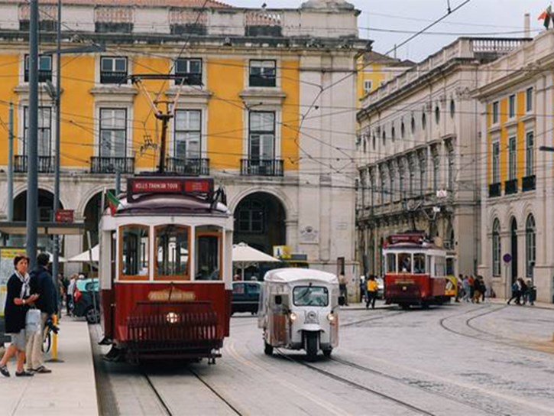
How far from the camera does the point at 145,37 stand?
61262 millimetres

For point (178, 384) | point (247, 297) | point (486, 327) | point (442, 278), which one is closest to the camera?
point (178, 384)

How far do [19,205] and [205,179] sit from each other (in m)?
41.1

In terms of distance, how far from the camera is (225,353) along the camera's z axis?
93.0 feet

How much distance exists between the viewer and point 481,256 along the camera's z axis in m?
79.9

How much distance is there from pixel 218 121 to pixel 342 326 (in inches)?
905

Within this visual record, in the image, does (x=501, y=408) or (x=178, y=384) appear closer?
(x=501, y=408)

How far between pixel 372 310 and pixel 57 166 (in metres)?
19.9

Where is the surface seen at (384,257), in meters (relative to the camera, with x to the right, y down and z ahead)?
(4.71, 2.16, 57.48)

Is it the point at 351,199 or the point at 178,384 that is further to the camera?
the point at 351,199

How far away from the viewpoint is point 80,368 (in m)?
21.2

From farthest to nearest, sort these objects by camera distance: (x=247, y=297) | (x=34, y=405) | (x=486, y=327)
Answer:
(x=247, y=297) → (x=486, y=327) → (x=34, y=405)

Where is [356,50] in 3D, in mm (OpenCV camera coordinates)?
(3779, -7467, 62481)

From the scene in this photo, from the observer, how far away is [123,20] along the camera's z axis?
61883 millimetres

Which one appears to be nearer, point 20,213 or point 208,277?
point 208,277

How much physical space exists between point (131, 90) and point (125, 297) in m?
41.1

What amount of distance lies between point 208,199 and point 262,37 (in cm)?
4055

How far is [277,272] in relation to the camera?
90.1ft

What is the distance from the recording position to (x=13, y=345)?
19.1m

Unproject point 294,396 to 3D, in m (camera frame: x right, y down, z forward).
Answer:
(0.25, 2.71, 18.89)

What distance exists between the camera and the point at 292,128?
62.7 metres

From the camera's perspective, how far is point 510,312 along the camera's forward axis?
5463 cm

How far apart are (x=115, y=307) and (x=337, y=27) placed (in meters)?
42.5
